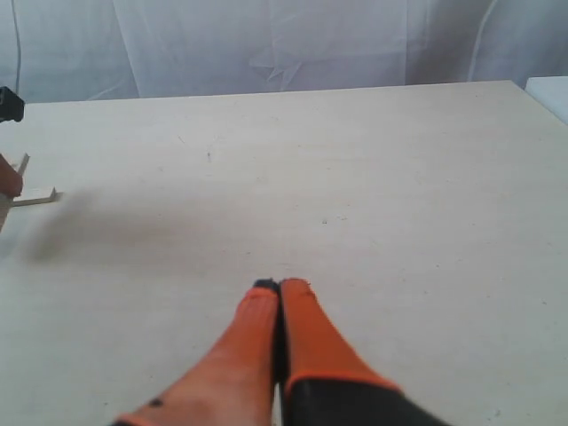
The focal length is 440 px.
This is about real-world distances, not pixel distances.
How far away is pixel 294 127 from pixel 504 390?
38.1 centimetres

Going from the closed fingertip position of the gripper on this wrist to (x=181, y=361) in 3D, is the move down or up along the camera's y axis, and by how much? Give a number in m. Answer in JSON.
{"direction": "down", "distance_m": 0.083}

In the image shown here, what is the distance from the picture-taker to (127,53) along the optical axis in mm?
742

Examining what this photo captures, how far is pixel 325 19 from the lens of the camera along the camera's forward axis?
69.9 cm

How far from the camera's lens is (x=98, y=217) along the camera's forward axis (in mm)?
433

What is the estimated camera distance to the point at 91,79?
2.522 feet

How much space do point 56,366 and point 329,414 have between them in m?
0.304

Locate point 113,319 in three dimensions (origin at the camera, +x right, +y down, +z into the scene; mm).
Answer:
(-128, 94, 333)

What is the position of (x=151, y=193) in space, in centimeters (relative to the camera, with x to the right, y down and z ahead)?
(-13.9, -0.1, 46.4)

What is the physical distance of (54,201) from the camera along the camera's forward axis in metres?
0.457

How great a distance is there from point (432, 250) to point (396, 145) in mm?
179

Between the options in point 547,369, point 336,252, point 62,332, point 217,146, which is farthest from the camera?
point 217,146

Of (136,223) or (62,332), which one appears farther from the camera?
(136,223)

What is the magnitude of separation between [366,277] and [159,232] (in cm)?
19.5

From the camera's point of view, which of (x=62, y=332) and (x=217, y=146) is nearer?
(x=62, y=332)

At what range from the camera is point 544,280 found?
0.345m

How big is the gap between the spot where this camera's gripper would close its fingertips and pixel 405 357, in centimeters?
21.1

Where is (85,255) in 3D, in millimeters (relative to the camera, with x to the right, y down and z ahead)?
(-175, 54, 390)

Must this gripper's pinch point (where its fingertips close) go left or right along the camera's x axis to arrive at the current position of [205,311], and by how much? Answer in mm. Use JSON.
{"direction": "left", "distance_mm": 59}

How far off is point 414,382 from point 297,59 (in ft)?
1.880

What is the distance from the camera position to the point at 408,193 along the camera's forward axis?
1.453ft

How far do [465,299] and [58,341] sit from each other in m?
0.302

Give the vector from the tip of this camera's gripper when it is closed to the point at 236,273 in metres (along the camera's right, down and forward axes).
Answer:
(-0.038, 0.035, 0.245)

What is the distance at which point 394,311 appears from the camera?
1.074ft

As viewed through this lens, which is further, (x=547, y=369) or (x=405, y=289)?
(x=405, y=289)

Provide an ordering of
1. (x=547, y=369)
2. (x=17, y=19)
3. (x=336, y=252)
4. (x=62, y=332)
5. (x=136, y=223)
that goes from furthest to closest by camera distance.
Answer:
(x=17, y=19), (x=136, y=223), (x=336, y=252), (x=62, y=332), (x=547, y=369)

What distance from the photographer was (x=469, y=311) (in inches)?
12.80
